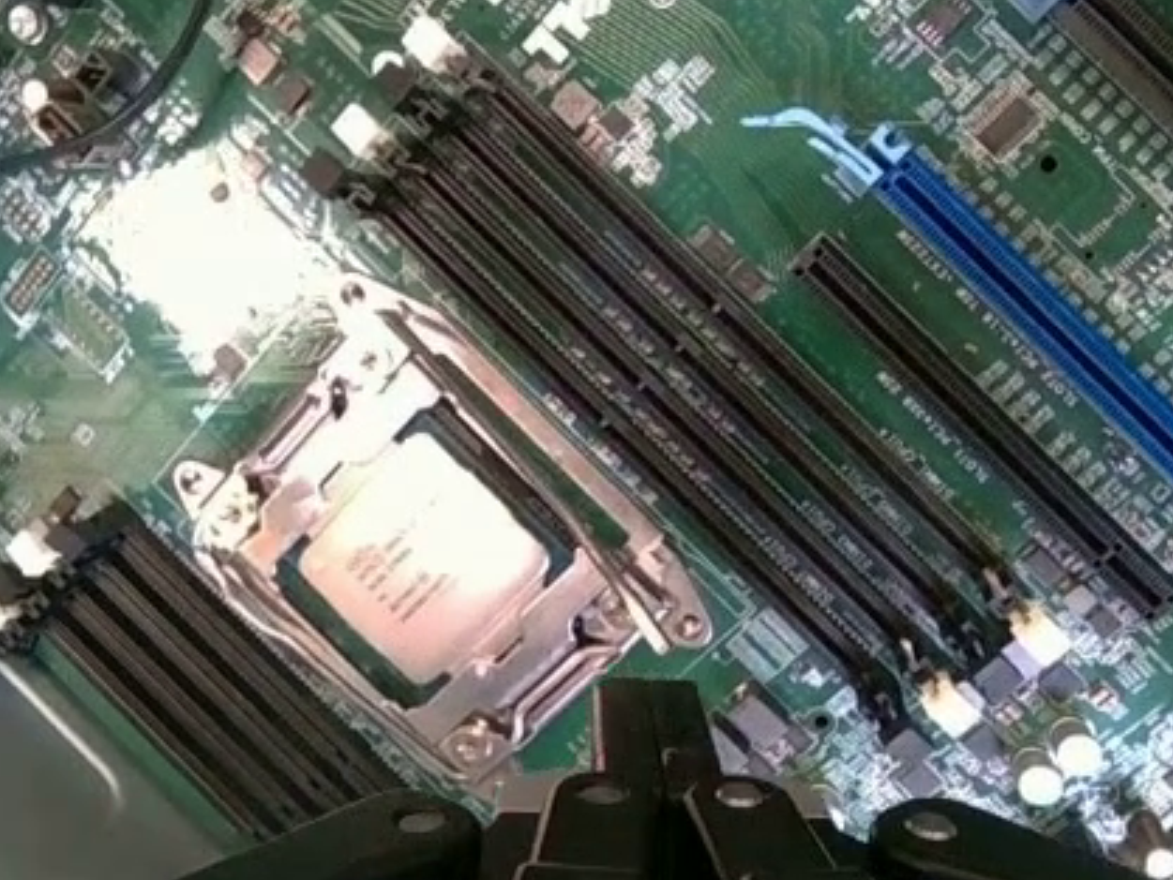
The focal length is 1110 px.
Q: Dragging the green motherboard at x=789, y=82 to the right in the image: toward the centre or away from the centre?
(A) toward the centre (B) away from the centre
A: (B)
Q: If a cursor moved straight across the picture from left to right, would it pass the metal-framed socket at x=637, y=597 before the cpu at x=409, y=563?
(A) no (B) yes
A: (A)
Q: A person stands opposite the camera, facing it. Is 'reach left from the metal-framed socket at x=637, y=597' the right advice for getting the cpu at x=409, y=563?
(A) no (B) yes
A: (A)
